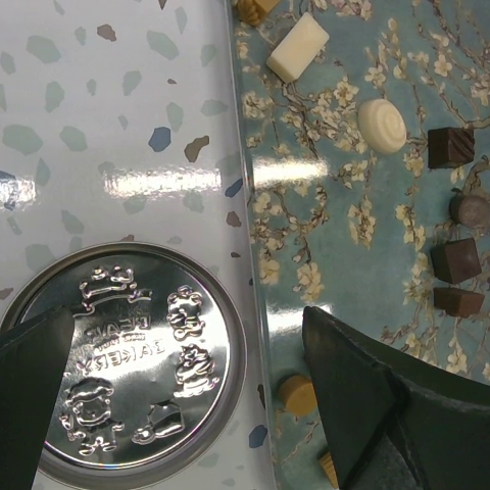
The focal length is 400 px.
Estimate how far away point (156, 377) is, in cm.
23.4
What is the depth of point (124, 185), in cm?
22.7
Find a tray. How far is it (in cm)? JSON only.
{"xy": [349, 218], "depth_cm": 26.2}
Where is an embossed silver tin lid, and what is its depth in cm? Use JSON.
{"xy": [156, 368], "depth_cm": 23.4}
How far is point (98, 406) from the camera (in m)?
0.23
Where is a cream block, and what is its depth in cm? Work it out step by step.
Pixel: (304, 41)
Opposite edges: (277, 74), (318, 24)
Size in the image = √((318 − 277)² + (74 − 24)²) = 65 px
Real size ≈ 3.7 cm
Distance = focal length × real size ÷ size in the image = 400 × 3.7 ÷ 65 = 22.8 cm
